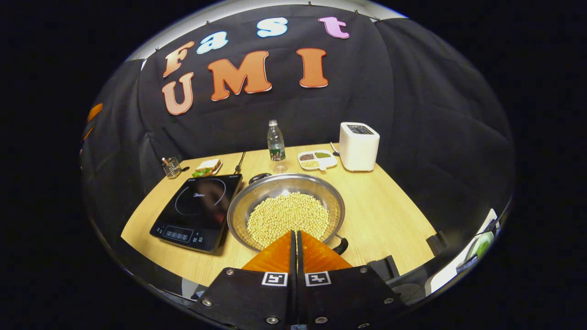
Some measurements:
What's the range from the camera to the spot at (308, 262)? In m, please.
about 0.083 m
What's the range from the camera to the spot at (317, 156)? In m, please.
about 0.620 m
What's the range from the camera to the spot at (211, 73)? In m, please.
about 0.519 m
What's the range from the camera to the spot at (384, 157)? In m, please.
about 0.884 m
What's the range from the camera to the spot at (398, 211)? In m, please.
about 0.313 m
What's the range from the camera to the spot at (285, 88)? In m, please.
about 0.661 m
